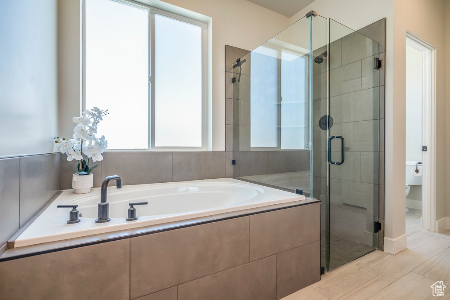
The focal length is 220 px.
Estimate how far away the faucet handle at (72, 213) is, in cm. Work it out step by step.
Edges: (57, 205), (79, 221)
True span: about 12.5 cm
Span in the image = sqrt((79 - 57)^2 + (221 - 205)^2) = 27 px
Distance from the camera = focal length * true span / span in the image = 220 * 12.5 / 27 = 101.9 cm
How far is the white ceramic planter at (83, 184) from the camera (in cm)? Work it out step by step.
Edges: (71, 183), (93, 183)
True span: about 15.9 cm
Span in the image = 93 - 71 = 22 px
Distance from the camera = focal length * true span / span in the image = 220 * 15.9 / 22 = 159.0 cm
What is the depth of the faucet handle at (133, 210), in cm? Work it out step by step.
Edges: (128, 203), (147, 203)
True span: about 9.0 cm
Span in the image = 147 - 128 = 19 px
Distance from the camera = focal length * true span / span in the image = 220 * 9.0 / 19 = 104.2 cm
